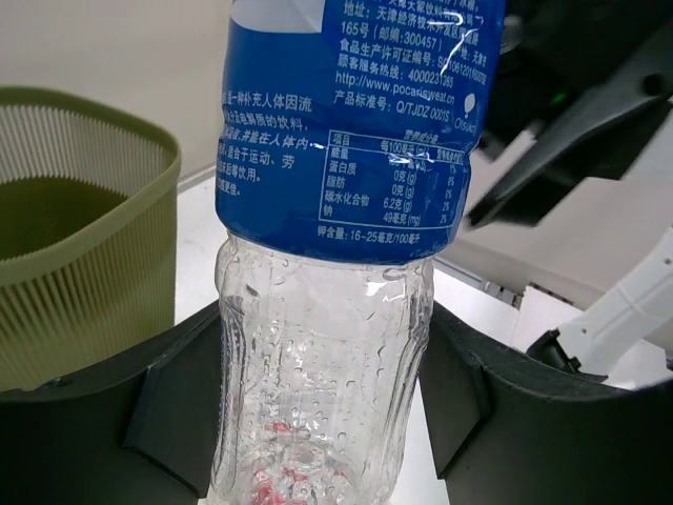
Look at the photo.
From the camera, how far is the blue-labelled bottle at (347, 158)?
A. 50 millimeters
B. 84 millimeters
B. 84 millimeters
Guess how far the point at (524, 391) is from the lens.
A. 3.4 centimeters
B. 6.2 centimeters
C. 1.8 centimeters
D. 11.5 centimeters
B. 6.2 centimeters
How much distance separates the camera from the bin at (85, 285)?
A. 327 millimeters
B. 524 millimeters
A. 327 millimeters
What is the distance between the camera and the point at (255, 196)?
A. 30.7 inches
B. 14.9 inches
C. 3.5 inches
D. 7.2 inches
C. 3.5 inches
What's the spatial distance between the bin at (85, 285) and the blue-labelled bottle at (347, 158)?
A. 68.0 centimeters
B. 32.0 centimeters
B. 32.0 centimeters
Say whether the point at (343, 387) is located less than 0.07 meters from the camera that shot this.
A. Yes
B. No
B. No
